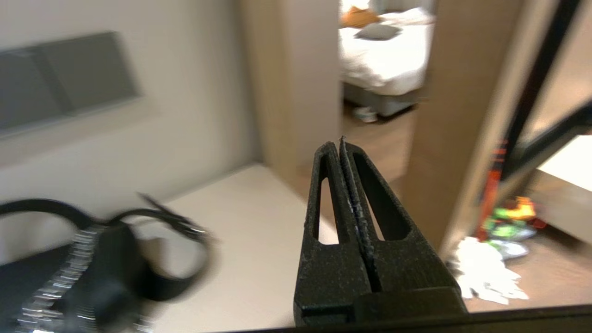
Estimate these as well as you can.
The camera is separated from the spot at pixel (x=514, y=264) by 1245 mm.
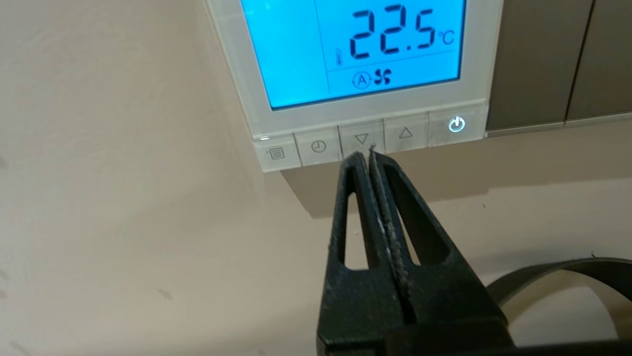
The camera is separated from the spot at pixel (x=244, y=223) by 171 mm.
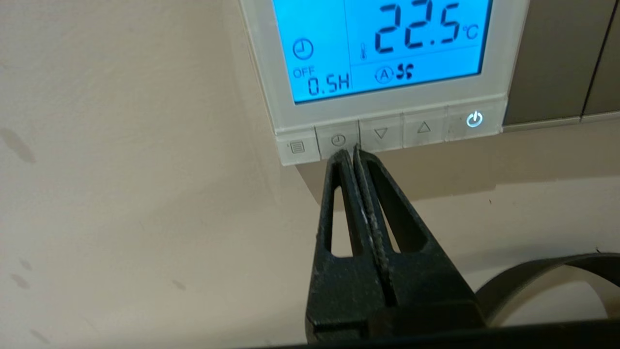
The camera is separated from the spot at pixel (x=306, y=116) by 111 mm.
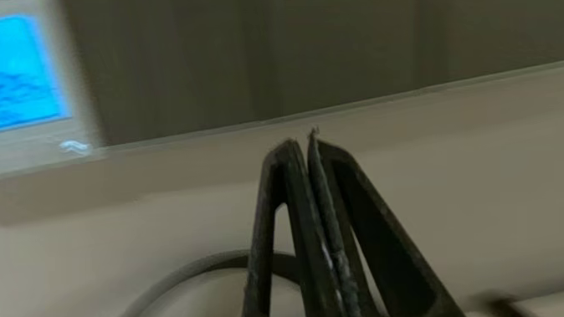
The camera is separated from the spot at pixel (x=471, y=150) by 334 mm.
